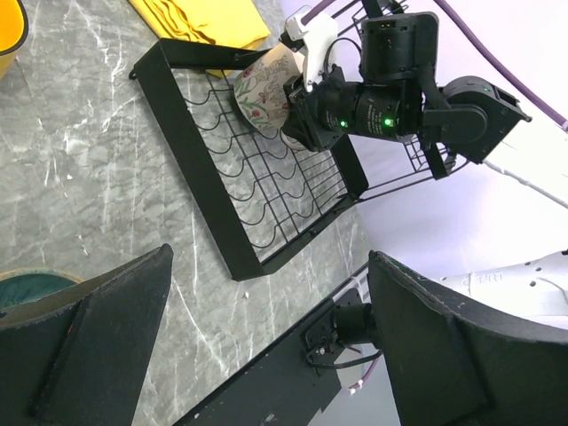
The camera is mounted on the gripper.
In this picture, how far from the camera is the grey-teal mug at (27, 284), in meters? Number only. 0.213
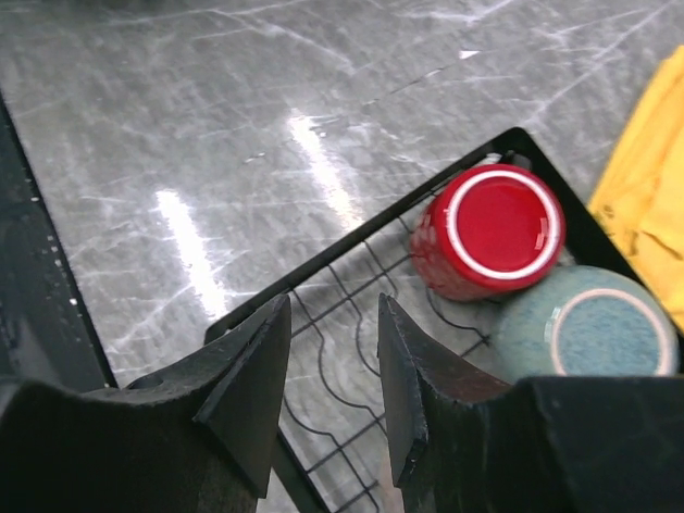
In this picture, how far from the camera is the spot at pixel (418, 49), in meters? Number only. 0.411
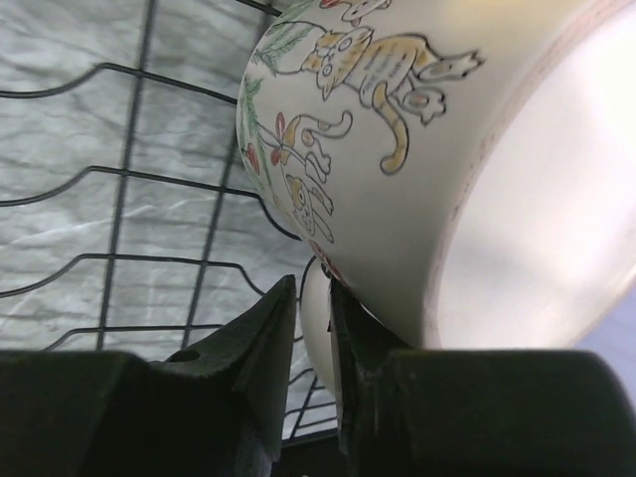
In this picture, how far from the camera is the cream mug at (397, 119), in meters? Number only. 0.076
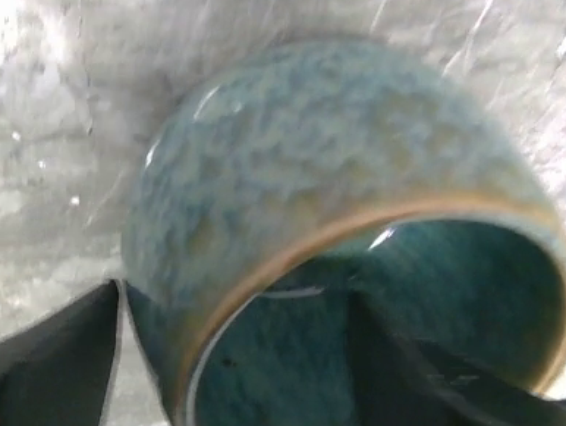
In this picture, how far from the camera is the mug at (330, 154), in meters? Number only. 0.103
